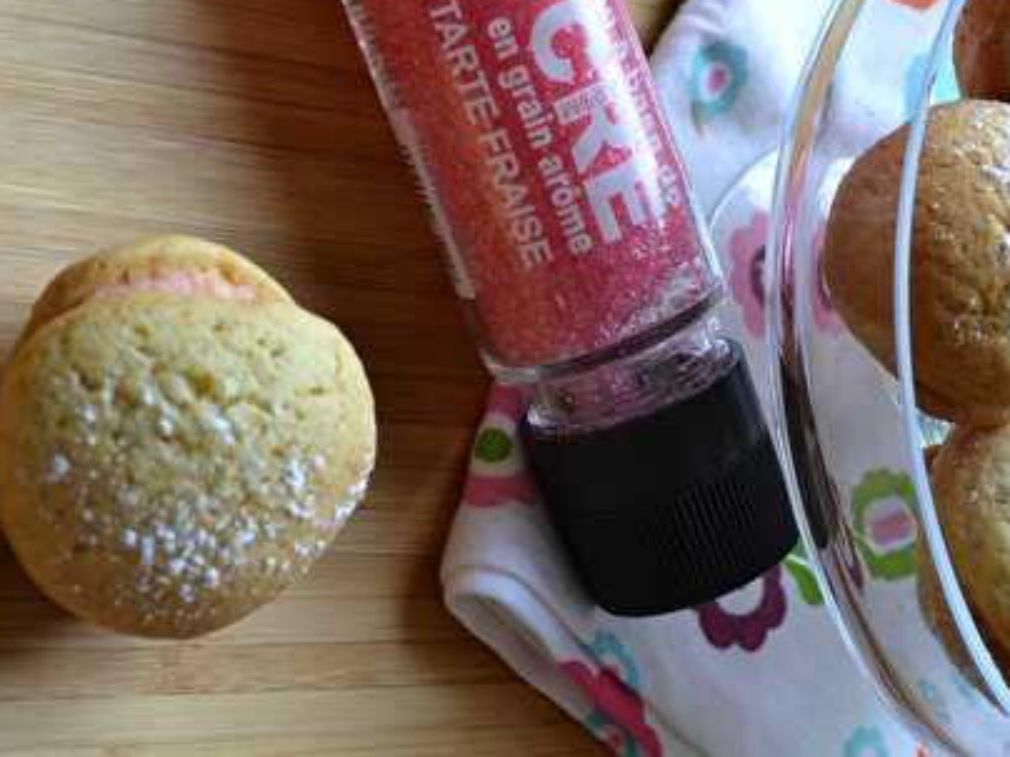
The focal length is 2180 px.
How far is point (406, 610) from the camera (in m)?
0.36
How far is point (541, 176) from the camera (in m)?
0.34
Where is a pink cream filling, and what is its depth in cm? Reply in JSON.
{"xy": [183, 286], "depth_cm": 32.1}
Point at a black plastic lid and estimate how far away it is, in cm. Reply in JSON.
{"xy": [671, 500], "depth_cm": 35.6}
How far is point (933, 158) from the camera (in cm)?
35.3
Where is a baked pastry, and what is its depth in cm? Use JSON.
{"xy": [176, 438], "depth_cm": 30.7}
